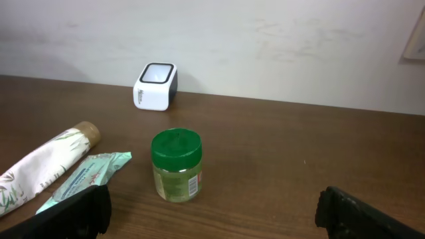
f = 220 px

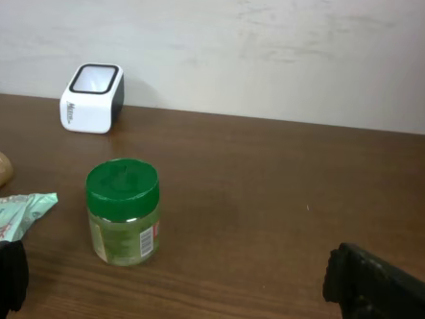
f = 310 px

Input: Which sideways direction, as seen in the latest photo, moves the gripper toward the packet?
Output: left
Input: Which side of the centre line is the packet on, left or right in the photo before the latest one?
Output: left
